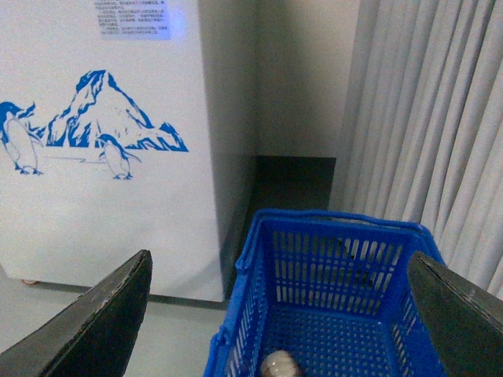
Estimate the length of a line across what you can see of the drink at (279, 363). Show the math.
Physical size: about 6.5 cm
Opposite edges: (262, 363), (296, 363)
Apparent size = 296 - 262 = 34 px
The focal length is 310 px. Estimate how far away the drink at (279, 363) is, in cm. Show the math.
Depth = focal length * physical size / apparent size = 310 * 6.5 / 34 = 59.3 cm
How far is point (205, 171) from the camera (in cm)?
48.9
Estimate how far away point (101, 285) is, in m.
0.080
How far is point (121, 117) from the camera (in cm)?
45.5
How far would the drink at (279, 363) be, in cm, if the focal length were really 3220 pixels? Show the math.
Depth = focal length * physical size / apparent size = 3220 * 6.5 / 34 = 615.6 cm
